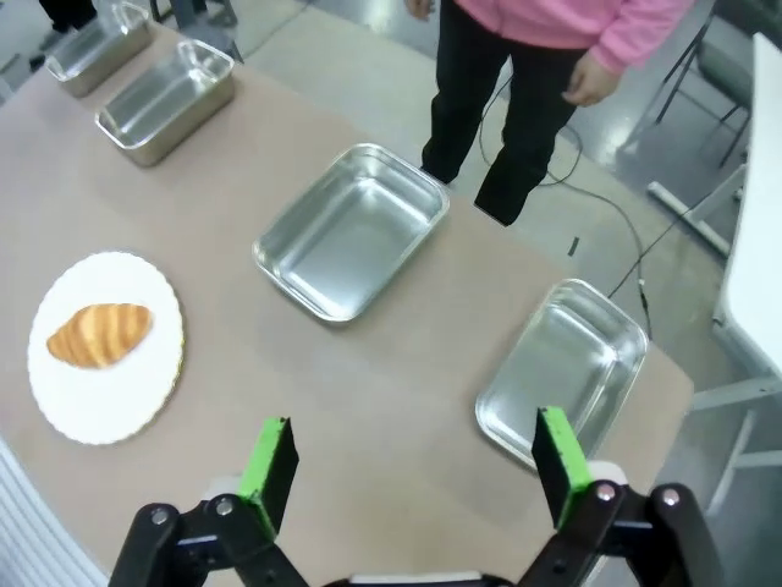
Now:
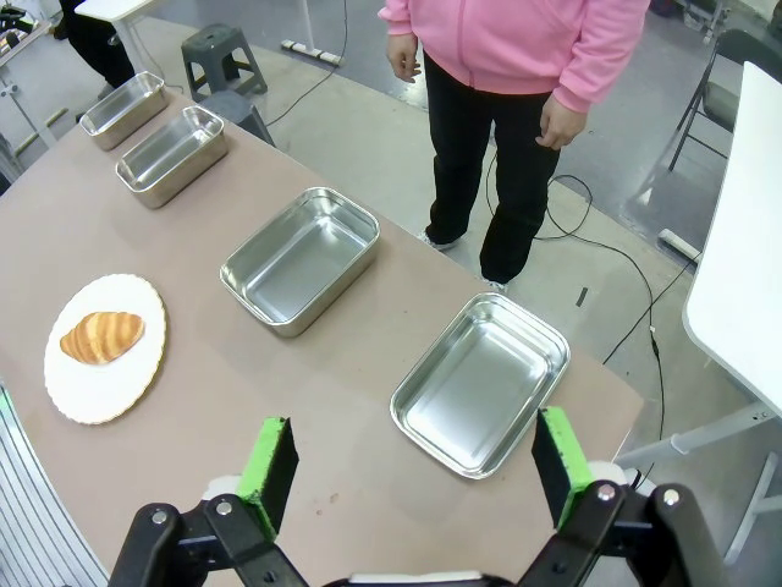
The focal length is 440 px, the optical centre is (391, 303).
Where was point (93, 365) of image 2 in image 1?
[93, 370]
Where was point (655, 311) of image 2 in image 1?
[644, 264]
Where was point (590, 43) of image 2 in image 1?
[641, 7]
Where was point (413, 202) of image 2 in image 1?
[404, 142]
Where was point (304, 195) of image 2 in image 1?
[349, 153]
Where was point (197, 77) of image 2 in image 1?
[162, 10]
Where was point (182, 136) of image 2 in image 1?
[175, 77]
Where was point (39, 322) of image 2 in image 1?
[15, 316]
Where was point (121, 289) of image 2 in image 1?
[118, 273]
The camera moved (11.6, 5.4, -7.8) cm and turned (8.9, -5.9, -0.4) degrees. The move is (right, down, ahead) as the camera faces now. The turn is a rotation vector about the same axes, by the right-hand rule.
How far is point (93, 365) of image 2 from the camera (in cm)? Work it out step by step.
Same point in image 1: (93, 370)
Lens distortion: too large to triangulate
Depth by eye: about 49.4 cm
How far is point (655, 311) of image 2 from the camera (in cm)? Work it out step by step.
Same point in image 1: (644, 264)
Lens distortion: too large to triangulate
Depth by eye: about 149.3 cm
